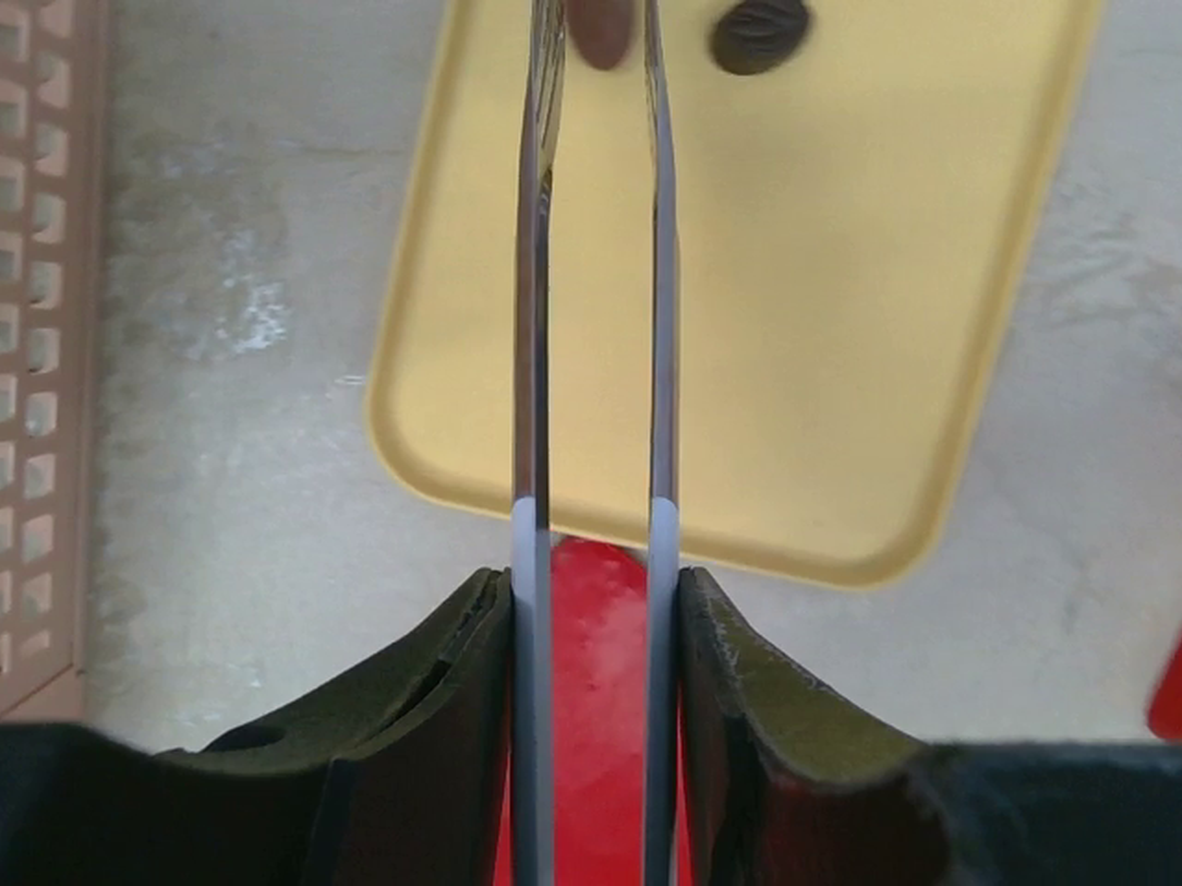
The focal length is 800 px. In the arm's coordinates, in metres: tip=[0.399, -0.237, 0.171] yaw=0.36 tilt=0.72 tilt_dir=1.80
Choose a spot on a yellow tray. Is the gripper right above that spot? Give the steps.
Yellow tray: at (865, 157)
Where the gripper would land: (570, 469)
Offset right in the picture ≈ 0.109 m
Offset up in the picture ≈ 0.116 m
Picture right, in the arm's axes = (cos(yaw), sin(yaw)) = (cos(0.36), sin(0.36)) = (0.936, 0.352)
Picture up, in the arm's axes = (-sin(yaw), cos(yaw)) = (-0.352, 0.936)
Move = offset right × picture right + offset up × picture up = 0.109 × (0.936, 0.352) + 0.116 × (-0.352, 0.936) = (0.061, 0.147) m
Goal = tip + move = (0.399, -0.237) + (0.061, 0.147) = (0.460, -0.090) m
Distance to move = √(0.061² + 0.147²) = 0.159 m
Lined up (within 0.02 m)? 0.159 ≥ 0.02, so no
